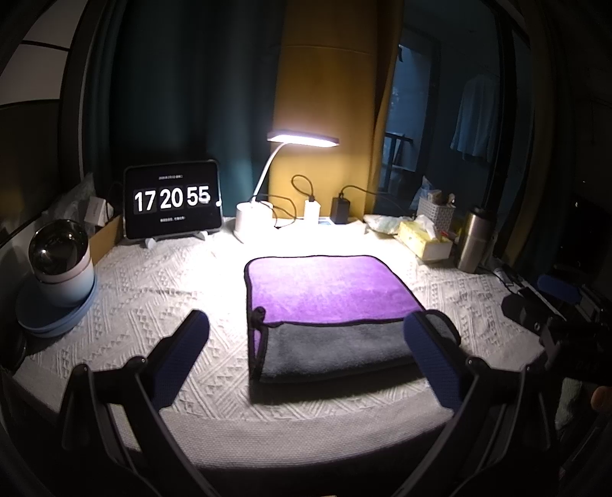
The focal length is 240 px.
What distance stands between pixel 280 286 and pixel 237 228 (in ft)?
0.762

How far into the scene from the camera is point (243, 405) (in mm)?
208

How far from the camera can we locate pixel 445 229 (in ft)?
2.189

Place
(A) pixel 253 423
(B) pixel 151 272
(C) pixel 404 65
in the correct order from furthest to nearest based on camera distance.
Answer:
(C) pixel 404 65 → (B) pixel 151 272 → (A) pixel 253 423

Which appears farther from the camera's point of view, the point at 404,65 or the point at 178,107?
the point at 404,65

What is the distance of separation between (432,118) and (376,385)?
257.6cm

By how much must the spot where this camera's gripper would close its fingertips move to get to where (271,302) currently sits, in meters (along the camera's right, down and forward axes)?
(-0.054, 0.053, 0.237)

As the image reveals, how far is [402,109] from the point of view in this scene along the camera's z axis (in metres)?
2.213

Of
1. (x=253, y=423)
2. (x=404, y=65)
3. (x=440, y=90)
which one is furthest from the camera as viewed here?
(x=404, y=65)

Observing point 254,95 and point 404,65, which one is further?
point 404,65

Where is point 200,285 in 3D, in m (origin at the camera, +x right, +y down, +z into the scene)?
(-0.184, 0.066, 0.381)

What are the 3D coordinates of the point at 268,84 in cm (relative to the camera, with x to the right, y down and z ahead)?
(-9.2, -41.7, 49.0)

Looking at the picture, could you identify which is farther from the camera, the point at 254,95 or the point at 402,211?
the point at 402,211

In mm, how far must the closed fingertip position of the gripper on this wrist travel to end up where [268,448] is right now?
171

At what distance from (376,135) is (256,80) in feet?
1.141

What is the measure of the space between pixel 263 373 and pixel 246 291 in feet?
0.585

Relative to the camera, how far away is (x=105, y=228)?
1.235 ft

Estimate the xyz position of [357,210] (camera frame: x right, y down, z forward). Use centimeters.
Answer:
(16.2, -11.5, 69.9)

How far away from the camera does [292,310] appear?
35.5 cm

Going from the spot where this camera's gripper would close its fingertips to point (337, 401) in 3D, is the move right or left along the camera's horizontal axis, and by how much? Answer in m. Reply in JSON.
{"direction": "right", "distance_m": 0.038}

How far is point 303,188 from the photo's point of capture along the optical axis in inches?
25.15

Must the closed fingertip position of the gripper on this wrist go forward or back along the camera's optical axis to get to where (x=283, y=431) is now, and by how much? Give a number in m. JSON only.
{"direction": "forward", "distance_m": 0.056}

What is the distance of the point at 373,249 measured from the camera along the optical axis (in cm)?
59.0

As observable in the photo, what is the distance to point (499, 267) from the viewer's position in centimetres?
50.1

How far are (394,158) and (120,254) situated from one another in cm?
270.5

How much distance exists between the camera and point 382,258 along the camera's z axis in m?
0.552

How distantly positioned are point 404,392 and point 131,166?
0.700m
